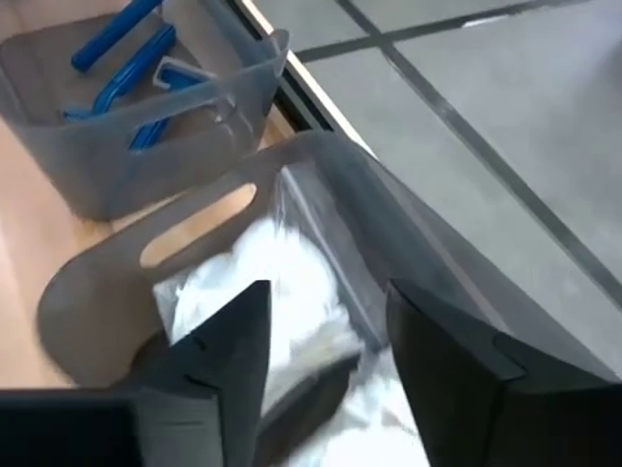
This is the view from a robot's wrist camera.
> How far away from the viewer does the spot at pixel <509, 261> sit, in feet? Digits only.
4.3
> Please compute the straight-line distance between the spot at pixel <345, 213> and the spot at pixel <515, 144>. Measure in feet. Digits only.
5.4
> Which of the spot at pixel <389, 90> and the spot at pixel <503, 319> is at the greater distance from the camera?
spot at pixel <389, 90>
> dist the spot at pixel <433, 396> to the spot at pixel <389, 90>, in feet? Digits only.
5.6
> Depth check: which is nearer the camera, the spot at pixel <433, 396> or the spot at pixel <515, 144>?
spot at pixel <433, 396>
